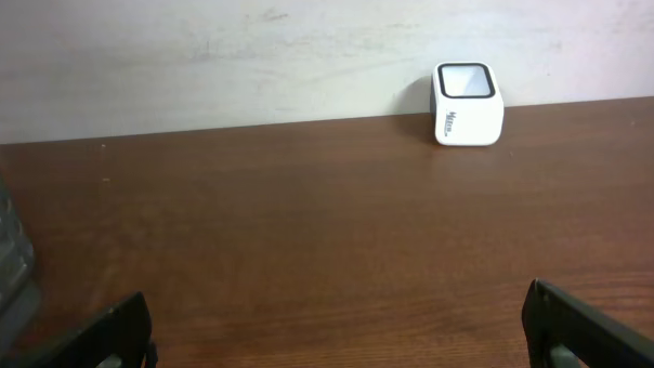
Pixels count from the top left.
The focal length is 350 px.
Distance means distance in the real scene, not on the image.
Checking: how far is pixel (411,14) from pixel (606,159)?
337mm
Give me the range from the camera to pixel (599,258).
314mm
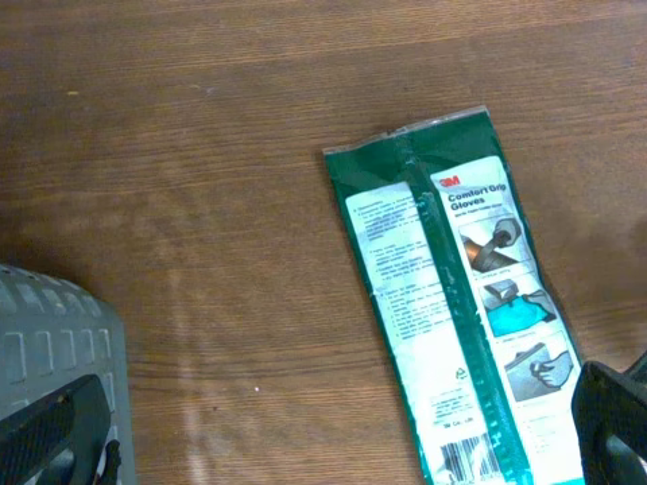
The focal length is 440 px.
Checking: how far is pixel (340,86) from pixel (307,435)?
289mm
Give me the range from the camera to pixel (577,279).
337mm
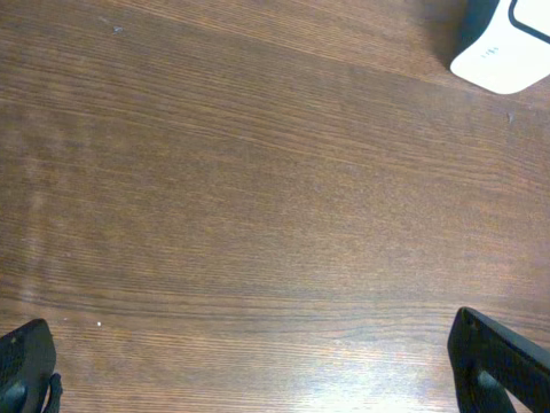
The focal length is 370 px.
Checking: how far is pixel (125,181) from pixel (180,110)?
82mm
Give me the range from the camera to pixel (204,305).
321mm
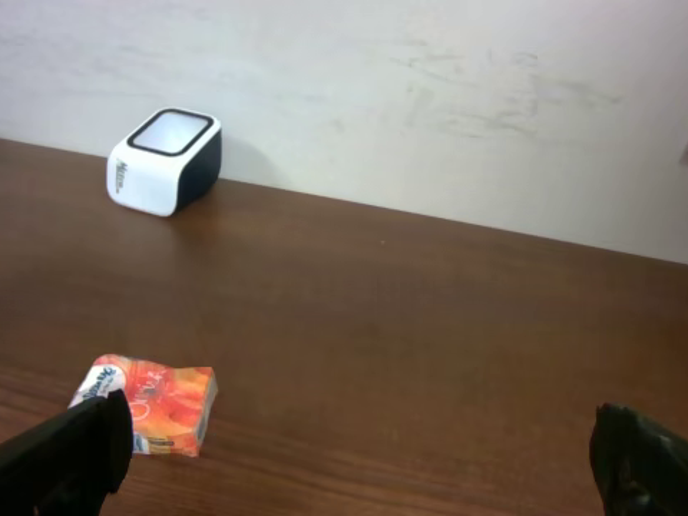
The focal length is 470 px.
Checking: how far is pixel (598,165) from pixel (300,241)?
378mm
Give me the range from the camera to pixel (576,235).
614mm
